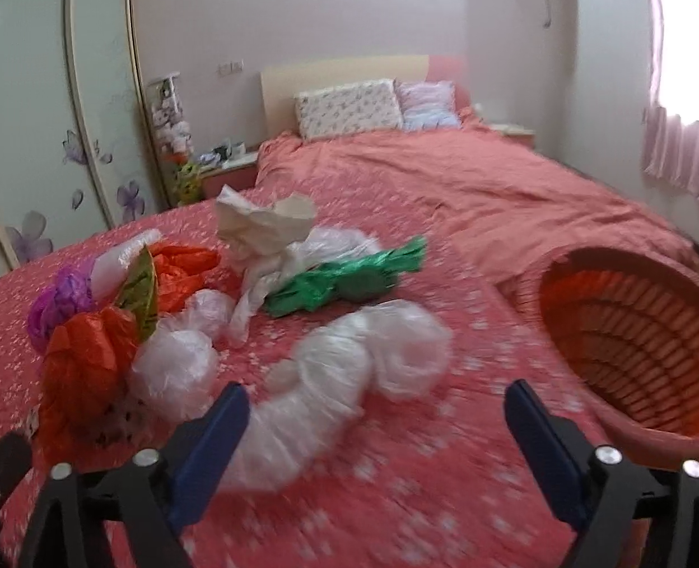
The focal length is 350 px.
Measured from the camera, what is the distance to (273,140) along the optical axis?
6.889 feet

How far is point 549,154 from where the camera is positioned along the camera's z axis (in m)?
2.710

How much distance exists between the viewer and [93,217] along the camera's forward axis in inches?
55.23

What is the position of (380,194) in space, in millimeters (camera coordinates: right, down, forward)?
(42, -127, 475)

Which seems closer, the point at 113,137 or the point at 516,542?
the point at 516,542

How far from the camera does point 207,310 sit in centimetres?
23.5

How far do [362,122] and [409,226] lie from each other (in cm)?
195.5

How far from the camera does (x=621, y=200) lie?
1.002 metres

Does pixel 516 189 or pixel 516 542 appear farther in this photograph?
pixel 516 189

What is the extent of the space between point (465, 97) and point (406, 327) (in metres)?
2.652

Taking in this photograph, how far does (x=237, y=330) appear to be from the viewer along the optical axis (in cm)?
25.1

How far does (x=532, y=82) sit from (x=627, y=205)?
2.080 meters

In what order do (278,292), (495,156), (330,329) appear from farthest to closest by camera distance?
(495,156) > (278,292) > (330,329)

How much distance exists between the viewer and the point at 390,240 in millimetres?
357

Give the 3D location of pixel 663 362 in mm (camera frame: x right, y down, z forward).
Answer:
(404, 99, 298)

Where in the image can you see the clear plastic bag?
(347, 372)

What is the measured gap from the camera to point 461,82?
220.5cm

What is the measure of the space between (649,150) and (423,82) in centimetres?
178.5
